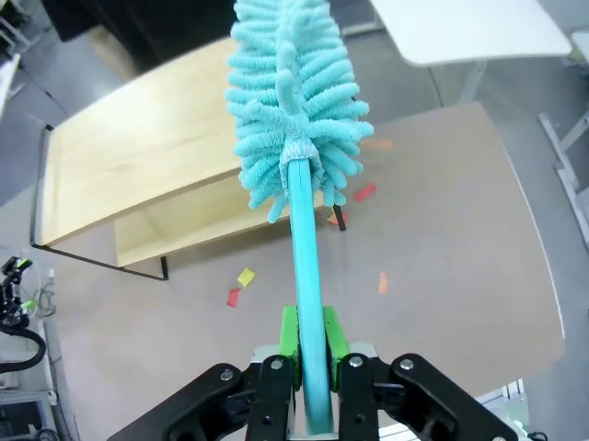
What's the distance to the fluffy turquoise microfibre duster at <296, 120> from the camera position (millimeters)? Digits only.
132
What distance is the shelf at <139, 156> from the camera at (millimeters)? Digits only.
411
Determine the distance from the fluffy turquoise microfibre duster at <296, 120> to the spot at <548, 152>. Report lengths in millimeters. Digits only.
1685
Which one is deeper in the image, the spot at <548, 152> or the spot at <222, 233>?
spot at <548, 152>
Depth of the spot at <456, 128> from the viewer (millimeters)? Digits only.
621
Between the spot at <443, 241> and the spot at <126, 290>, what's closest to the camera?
spot at <443, 241>
